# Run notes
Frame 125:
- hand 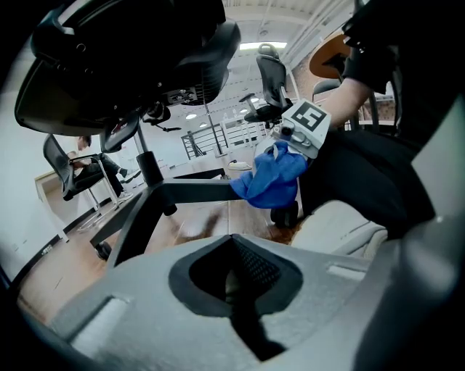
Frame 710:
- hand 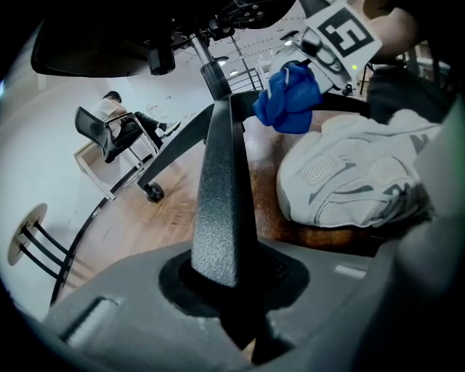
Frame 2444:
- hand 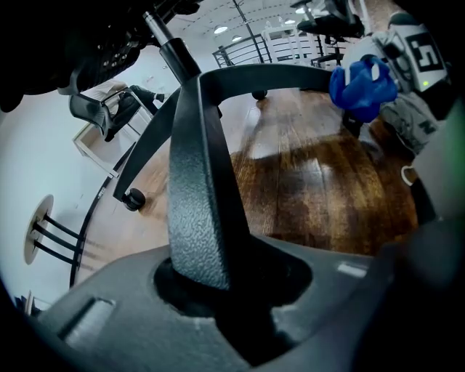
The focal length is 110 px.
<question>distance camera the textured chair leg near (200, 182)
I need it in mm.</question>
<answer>79mm</answer>
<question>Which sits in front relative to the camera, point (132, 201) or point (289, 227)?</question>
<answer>point (289, 227)</answer>
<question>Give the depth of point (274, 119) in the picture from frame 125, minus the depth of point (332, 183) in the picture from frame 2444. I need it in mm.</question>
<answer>841mm</answer>
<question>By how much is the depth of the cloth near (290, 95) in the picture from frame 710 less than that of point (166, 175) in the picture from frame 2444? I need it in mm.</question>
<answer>212mm</answer>
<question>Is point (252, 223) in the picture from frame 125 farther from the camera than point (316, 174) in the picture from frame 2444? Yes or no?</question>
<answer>yes</answer>
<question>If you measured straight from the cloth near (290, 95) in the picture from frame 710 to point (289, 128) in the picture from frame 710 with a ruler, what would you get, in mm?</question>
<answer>47mm</answer>
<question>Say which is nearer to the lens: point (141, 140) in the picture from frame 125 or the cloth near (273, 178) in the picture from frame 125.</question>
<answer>the cloth near (273, 178) in the picture from frame 125</answer>
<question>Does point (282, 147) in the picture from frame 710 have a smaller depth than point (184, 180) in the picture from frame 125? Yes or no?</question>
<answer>no</answer>
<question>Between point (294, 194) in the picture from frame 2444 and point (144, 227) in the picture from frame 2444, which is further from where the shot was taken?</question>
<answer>point (144, 227) in the picture from frame 2444</answer>
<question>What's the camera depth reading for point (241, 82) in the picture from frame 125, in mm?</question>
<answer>2944mm</answer>
